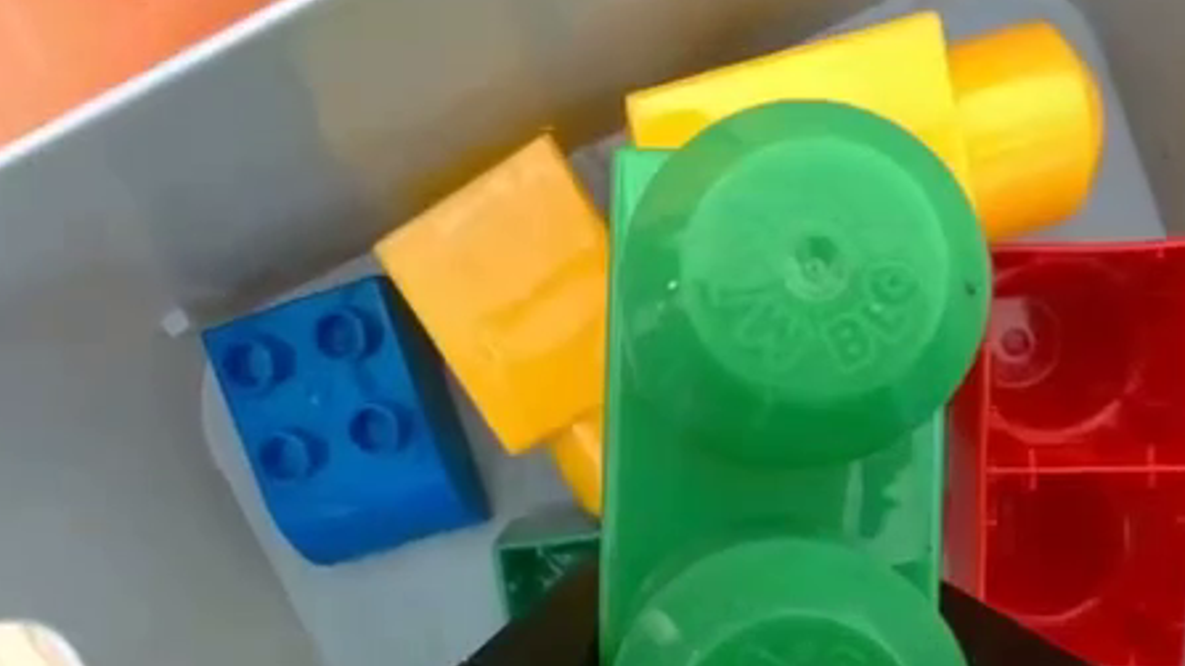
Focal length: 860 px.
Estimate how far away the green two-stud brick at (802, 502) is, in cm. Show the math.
Physical size ≈ 2.9 cm
Edges: (604, 497), (941, 506)
Size in the image = sqrt((941 - 604)^2 + (506 - 497)^2) = 337 px
Distance = focal length * physical size / size in the image = 860 * 2.9 / 337 = 7.4 cm
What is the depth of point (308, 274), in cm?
15.2
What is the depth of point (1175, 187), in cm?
13.9
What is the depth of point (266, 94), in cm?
8.7
